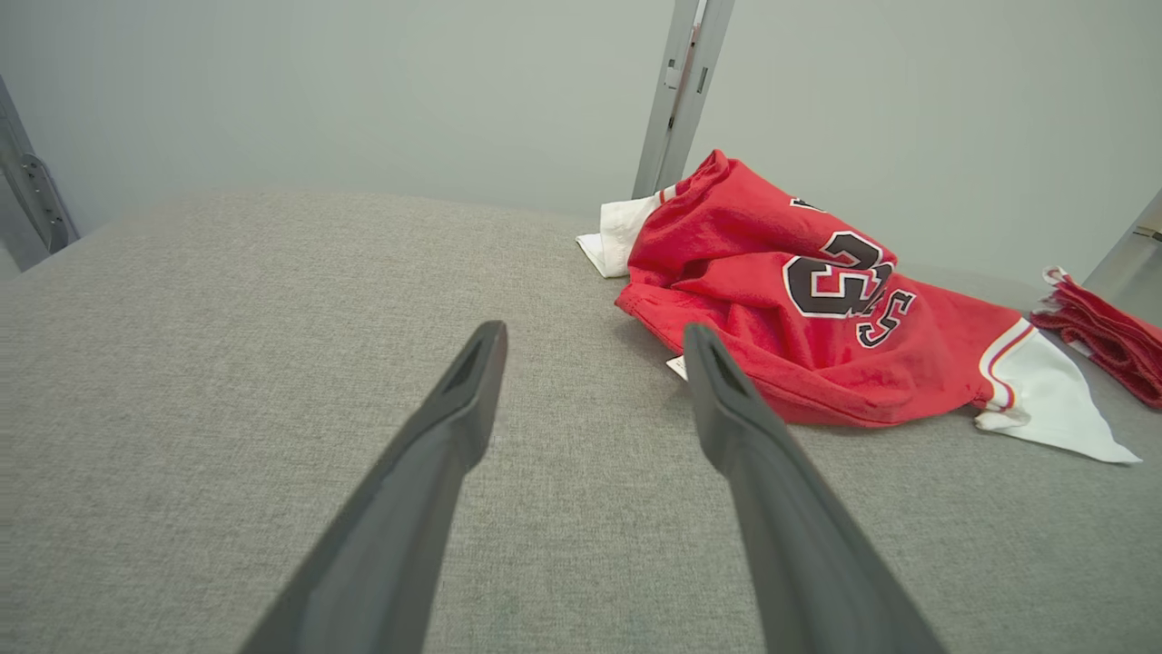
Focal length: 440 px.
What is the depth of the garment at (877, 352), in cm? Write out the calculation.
Actual size: about 30.1 cm
Edge pixels: (642, 225), (1044, 443)
Apparent size = sqrt((1044 - 642)^2 + (443 - 225)^2) = 457 px
Distance from the camera = focal length * actual size / apparent size = 440 * 30.1 / 457 = 29.0 cm
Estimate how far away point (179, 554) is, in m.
0.156
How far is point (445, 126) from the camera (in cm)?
67.9
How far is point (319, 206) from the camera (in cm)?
38.7
